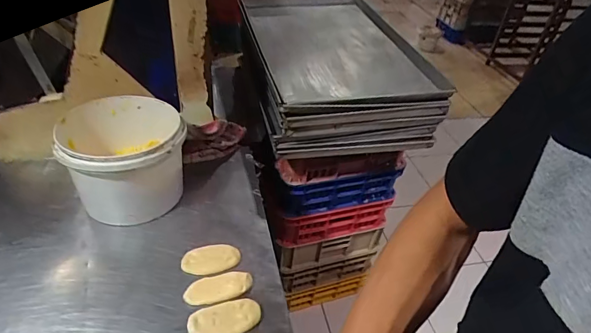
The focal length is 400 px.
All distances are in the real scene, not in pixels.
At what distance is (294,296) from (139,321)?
93.0cm

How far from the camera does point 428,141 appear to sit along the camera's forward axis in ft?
3.595

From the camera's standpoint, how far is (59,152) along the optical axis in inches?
26.08

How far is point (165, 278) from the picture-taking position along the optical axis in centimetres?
67.6

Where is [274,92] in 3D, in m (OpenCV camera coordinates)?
(-0.048, -0.170, 0.927)

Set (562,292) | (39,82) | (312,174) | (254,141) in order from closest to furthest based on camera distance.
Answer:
(562,292), (39,82), (254,141), (312,174)

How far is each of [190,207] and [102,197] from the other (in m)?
0.163

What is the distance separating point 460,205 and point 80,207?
0.688m

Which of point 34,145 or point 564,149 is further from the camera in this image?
point 34,145

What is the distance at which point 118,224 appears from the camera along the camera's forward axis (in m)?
0.762

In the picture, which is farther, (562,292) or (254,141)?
(254,141)

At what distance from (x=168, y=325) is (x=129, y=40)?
55.2 centimetres

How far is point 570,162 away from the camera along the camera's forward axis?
0.256 metres

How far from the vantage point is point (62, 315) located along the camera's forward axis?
61.4cm

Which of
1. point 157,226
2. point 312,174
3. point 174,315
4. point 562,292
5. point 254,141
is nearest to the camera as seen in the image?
point 562,292

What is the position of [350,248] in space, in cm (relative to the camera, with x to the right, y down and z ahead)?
(19.6, 29.2, 142.5)

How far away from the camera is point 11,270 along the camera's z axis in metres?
0.667

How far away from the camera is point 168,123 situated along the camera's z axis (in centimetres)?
81.5

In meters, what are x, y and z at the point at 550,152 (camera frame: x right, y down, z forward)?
(0.167, -0.009, 0.263)

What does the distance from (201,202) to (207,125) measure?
0.574ft

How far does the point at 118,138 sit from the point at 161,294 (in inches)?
13.93

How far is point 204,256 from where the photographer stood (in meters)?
0.702

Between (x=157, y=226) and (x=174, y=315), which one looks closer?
(x=174, y=315)
